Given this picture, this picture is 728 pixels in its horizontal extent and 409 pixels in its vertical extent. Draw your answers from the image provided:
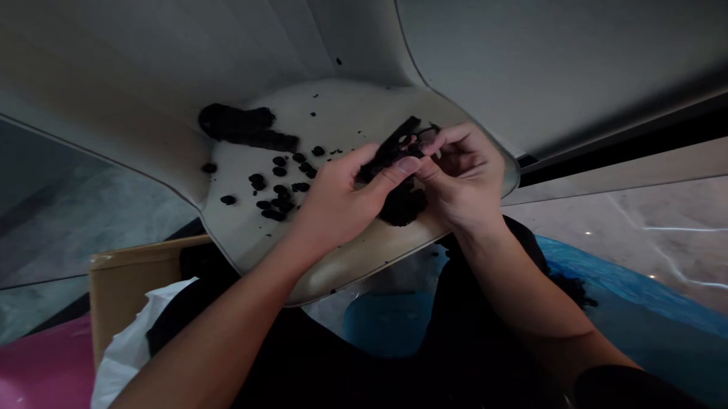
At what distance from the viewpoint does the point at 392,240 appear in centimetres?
26.4

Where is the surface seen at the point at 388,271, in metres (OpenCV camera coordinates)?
(0.089, 0.318, 0.678)

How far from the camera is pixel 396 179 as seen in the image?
0.153 meters

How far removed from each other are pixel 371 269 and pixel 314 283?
0.274ft

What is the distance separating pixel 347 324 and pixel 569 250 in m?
0.707

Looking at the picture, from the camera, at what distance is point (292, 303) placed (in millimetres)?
256

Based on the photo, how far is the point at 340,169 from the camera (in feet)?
0.468

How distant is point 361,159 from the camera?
152mm

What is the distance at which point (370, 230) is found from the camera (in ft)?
0.856

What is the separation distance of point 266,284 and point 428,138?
18.6 cm

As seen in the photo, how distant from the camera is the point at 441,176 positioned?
16.4 cm

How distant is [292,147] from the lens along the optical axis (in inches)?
11.82

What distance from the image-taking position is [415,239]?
0.268m

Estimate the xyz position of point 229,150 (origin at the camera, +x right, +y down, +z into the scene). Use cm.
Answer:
(-21.9, -11.7, 30.9)

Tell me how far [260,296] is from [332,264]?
13.0 centimetres

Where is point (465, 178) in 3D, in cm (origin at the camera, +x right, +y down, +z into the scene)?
(8.7, -2.9, 16.8)
